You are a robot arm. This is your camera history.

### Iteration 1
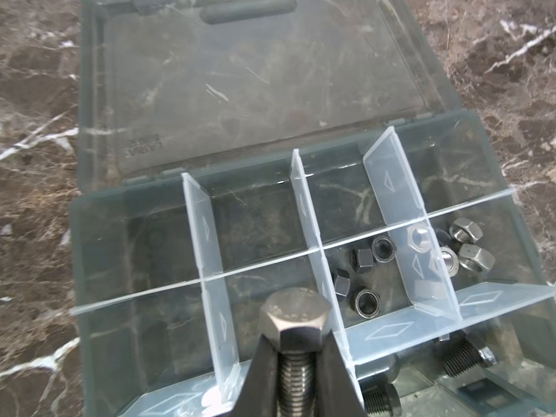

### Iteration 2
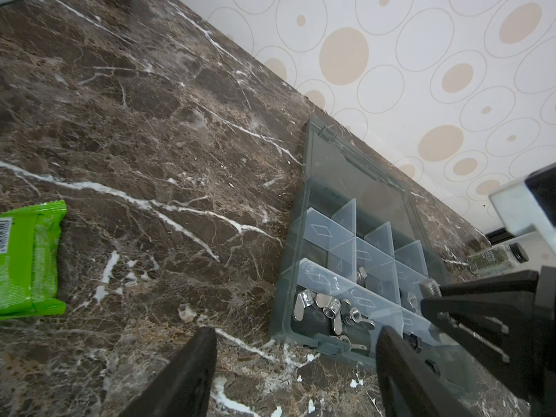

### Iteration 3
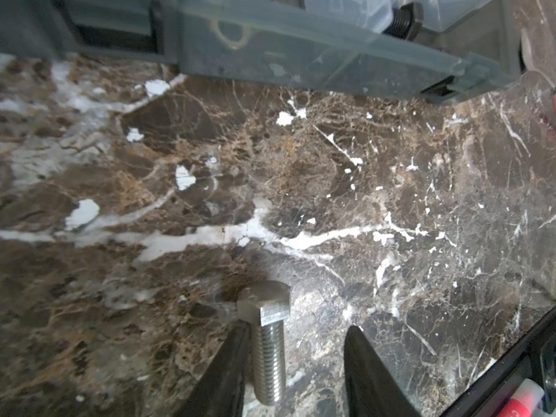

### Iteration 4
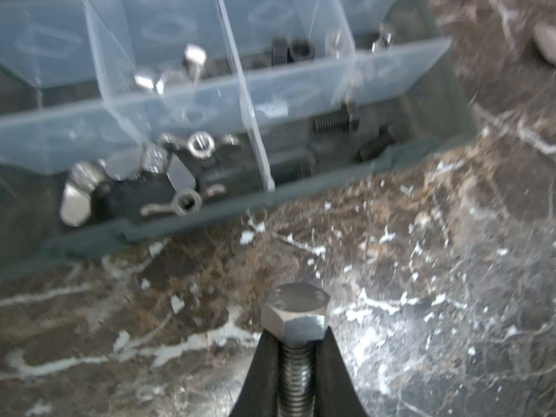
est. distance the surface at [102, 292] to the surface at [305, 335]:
159 mm
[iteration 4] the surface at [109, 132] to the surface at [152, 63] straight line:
75 mm
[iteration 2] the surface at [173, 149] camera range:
295 mm
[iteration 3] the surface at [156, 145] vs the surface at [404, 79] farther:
the surface at [404, 79]
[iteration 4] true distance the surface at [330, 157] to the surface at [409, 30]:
114 mm
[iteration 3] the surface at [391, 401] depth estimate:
59 mm
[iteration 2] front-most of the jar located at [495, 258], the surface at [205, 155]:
the surface at [205, 155]
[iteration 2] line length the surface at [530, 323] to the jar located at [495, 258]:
512 mm
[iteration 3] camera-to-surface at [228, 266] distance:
118 mm
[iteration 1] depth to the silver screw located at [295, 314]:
77 mm
